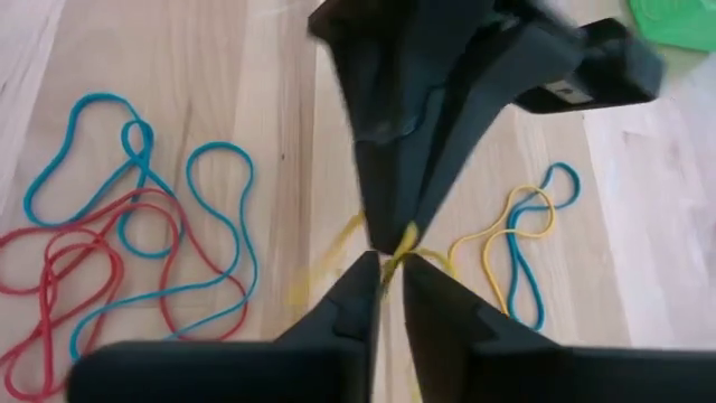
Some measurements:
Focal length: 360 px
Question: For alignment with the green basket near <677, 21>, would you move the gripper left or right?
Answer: Right, as far as I can tell.

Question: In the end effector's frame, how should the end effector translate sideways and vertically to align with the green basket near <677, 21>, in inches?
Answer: It's 11.6 inches to the right and 3.8 inches up.

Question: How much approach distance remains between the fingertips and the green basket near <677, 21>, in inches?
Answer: That'd be 11.5 inches.

